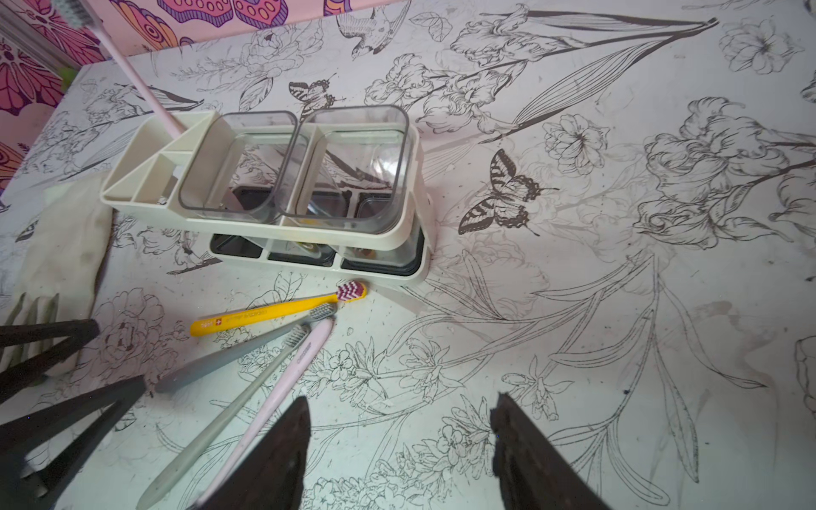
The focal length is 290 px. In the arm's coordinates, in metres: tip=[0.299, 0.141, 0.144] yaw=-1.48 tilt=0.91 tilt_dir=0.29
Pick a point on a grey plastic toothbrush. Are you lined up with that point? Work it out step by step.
Grey plastic toothbrush: pixel (182, 463)
Going straight down, the gripper lands at: (446, 399)
Gap right in the image ≈ -0.223 m
Gap up in the image ≈ -0.048 m
Image right, in the arm's axes = (cos(yaw), sin(yaw)) = (cos(-1.48), sin(-1.48)) = (0.091, -0.996)
Image up, in the arm's axes = (-sin(yaw), cos(yaw)) = (0.996, 0.091)
Move = gap right * image right + gap up * image up = -0.223 * (0.091, -0.996) + (-0.048) * (0.996, 0.091) = (-0.068, 0.218) m
Target = tip + move = (0.299, 0.141) + (-0.068, 0.218) = (0.231, 0.359) m
Distance to move = sqrt((-0.068)^2 + 0.218^2) = 0.228 m
Lined up (within 0.02 m)? 0.228 >= 0.02, so no
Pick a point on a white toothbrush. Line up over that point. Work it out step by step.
White toothbrush: pixel (313, 344)
Going straight down, the gripper lands at: (446, 399)
Gap right in the image ≈ -0.112 m
Gap up in the image ≈ 0.038 m
Image right, in the arm's axes = (cos(yaw), sin(yaw)) = (cos(-1.48), sin(-1.48)) = (0.091, -0.996)
Image up, in the arm's axes = (-sin(yaw), cos(yaw)) = (0.996, 0.091)
Move = gap right * image right + gap up * image up = -0.112 * (0.091, -0.996) + 0.038 * (0.996, 0.091) = (0.028, 0.115) m
Target = tip + move = (0.299, 0.141) + (0.028, 0.115) = (0.327, 0.256) m
Distance to move = sqrt(0.028^2 + 0.115^2) = 0.118 m
Already lined up (within 0.02 m)? 0.118 >= 0.02, so no
